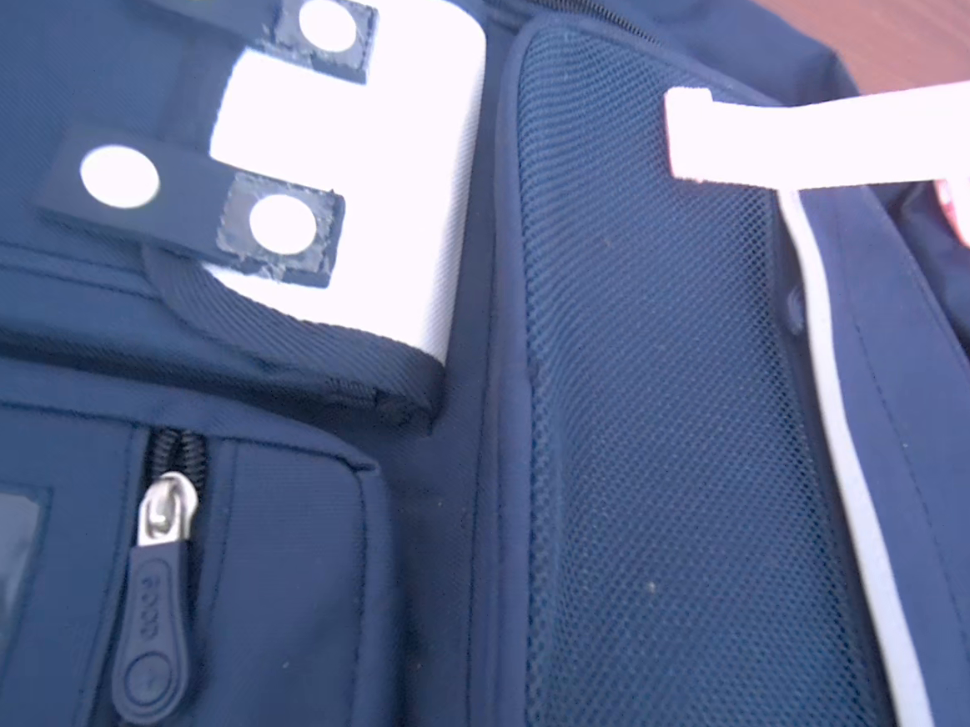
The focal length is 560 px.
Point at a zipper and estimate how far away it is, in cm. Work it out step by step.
Position in the image: (151, 667)
Endpoints: (110, 677), (187, 689)
Apparent span = sqrt((187 - 110)^2 + (689 - 677)^2) = 78 px
Real span: about 1.3 cm
Distance from the camera = focal length * real span / apparent span = 560 * 1.3 / 78 = 9.3 cm
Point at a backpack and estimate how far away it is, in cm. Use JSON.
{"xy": [295, 452], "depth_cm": 12.0}
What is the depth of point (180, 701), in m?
0.097
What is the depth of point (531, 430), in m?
0.102
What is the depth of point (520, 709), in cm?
8.3
